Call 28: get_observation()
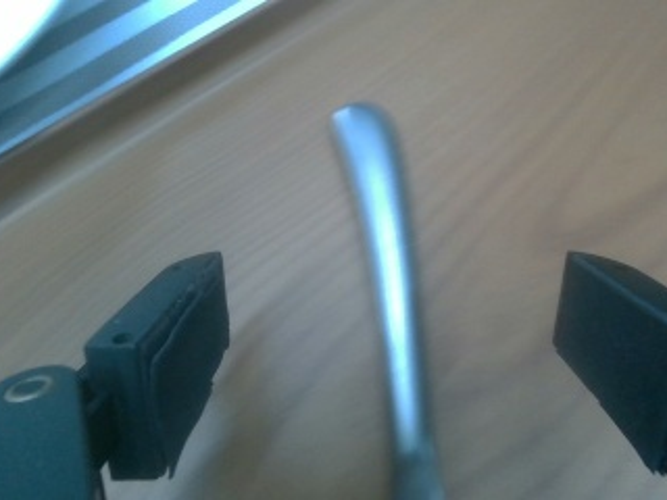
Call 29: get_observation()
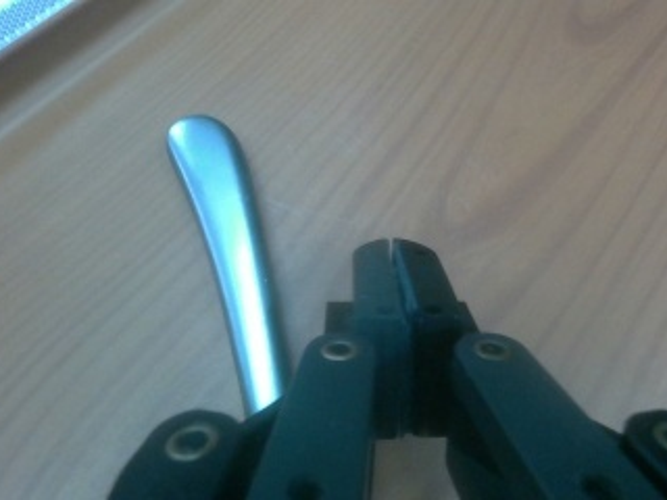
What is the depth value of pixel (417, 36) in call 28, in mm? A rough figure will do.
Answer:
170mm
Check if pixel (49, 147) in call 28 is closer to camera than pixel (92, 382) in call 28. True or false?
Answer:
false
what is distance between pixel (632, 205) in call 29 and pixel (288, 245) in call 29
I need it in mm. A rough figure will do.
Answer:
103mm
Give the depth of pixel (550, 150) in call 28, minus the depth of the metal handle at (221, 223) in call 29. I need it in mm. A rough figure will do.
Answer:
35mm
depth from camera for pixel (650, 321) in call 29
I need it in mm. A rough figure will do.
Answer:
118mm
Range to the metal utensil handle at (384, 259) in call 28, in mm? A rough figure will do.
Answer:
135mm
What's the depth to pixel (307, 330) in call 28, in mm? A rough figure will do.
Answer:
127mm
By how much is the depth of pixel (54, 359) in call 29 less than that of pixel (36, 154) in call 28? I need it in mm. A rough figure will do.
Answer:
29mm
